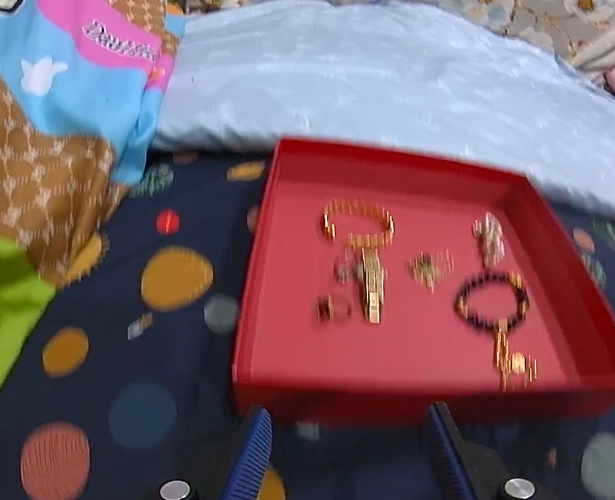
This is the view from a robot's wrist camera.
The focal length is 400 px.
**Question:** Does the light blue pillow seen at (378, 80) lie beyond 9.5 inches of the camera? Answer yes or no.
**Answer:** yes

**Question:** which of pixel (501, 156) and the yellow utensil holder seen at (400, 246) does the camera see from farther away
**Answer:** not found

**Question:** At which pixel can you see the red tray, and how far away, in inches?
**Answer:** (431, 390), 6.6 inches

